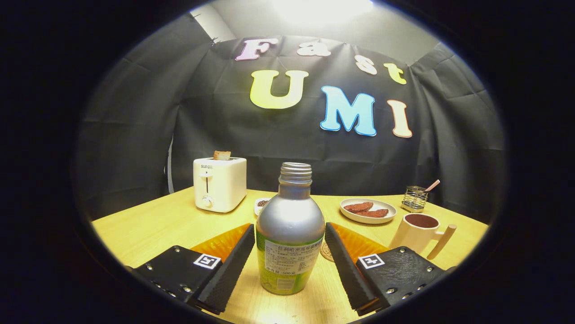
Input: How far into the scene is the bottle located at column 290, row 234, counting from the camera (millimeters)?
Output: ~100 millimeters
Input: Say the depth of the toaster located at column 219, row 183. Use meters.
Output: ~0.335 meters
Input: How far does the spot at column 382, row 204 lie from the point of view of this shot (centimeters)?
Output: ~44.7 centimeters
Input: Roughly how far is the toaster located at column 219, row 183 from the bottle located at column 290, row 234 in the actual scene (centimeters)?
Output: ~29.6 centimeters
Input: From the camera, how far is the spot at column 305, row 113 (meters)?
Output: ~0.653 meters
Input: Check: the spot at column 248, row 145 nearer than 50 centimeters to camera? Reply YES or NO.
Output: NO
